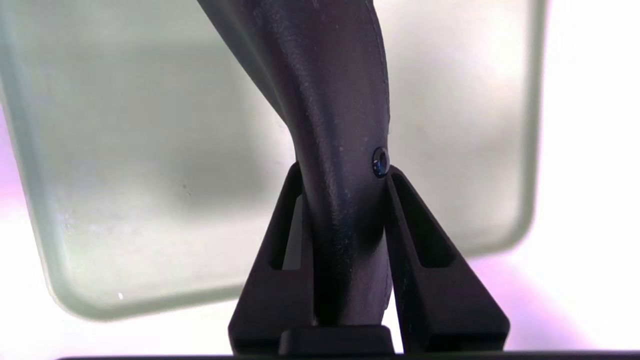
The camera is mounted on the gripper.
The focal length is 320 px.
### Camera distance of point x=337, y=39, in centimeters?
Around 9.0 cm.

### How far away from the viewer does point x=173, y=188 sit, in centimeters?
Around 22.7 cm.

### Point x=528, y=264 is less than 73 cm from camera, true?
Yes.

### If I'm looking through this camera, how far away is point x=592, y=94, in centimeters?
Around 29.6 cm.

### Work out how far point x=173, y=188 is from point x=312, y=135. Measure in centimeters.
Around 16.9 cm.

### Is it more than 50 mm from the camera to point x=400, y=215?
Yes.

